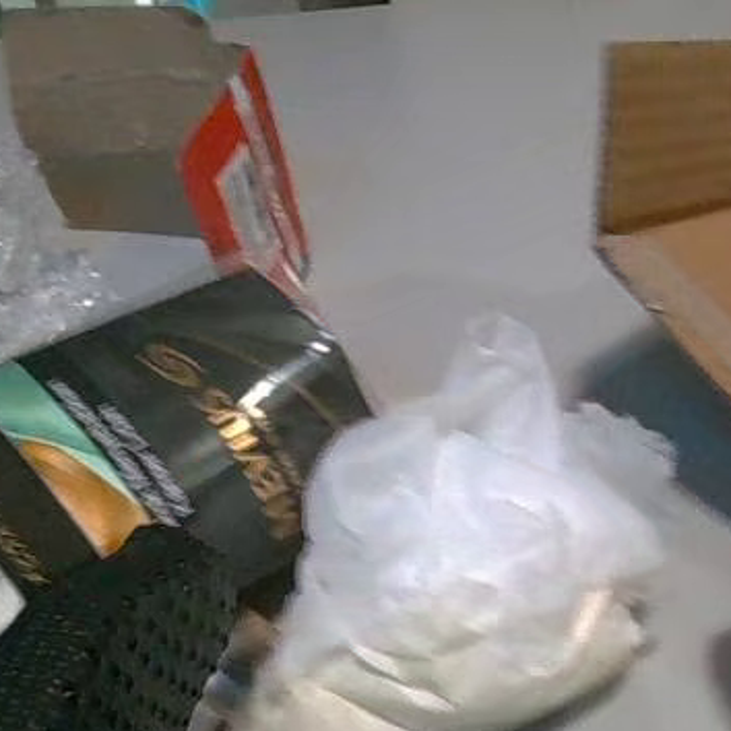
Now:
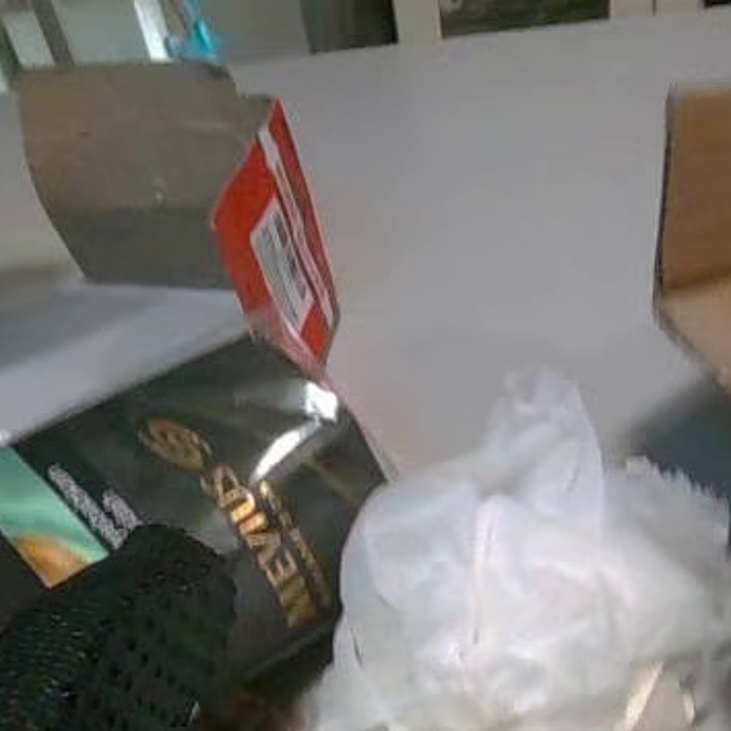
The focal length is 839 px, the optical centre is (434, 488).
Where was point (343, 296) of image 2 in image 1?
[313, 244]
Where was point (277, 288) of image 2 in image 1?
[244, 229]
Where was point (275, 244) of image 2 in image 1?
[243, 188]
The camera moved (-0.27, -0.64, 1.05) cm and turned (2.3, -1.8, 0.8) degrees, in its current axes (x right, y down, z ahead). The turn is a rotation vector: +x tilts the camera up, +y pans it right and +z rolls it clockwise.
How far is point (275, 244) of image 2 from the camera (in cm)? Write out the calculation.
Same point in image 1: (243, 188)
Lens distortion: small
With the camera's turn undone = (243, 188) rotated by (-2.3, 1.8, -0.8) degrees = (269, 230)
Shift in y = 230 - 244 = -14 px
Pixels from centre = 230 - 488 = -258 px
Depth = (focal length * move down - pixels from centre * move ahead) / shift = (839 * (-0.64) - (-258) * 1.05) / (-14) = (-536.96 - (-270.9)) / (-14) = -266.06 / (-14) = 19.0 cm
